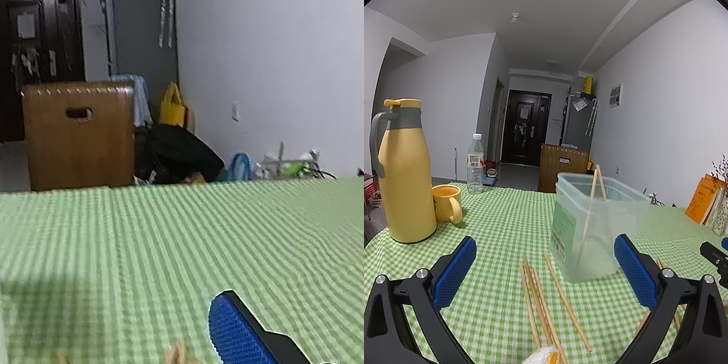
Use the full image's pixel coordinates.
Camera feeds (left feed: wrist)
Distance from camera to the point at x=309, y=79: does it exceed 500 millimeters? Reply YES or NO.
YES
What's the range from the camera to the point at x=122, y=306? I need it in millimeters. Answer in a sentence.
In camera coordinates, the point at x=122, y=306 has a depth of 381 millimeters.
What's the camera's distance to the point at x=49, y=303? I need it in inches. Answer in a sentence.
The z-distance from the camera to the point at x=49, y=303 is 14.7 inches.
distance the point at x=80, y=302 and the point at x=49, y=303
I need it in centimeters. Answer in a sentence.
The vector from the point at x=80, y=302 to the point at x=49, y=303 has a length of 3.4 centimeters.
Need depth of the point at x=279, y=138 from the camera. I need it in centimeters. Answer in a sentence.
The camera sees the point at x=279, y=138 at a depth of 159.1 centimeters.
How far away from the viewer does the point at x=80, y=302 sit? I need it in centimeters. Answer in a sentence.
The range from the camera to the point at x=80, y=302 is 38.4 centimeters.
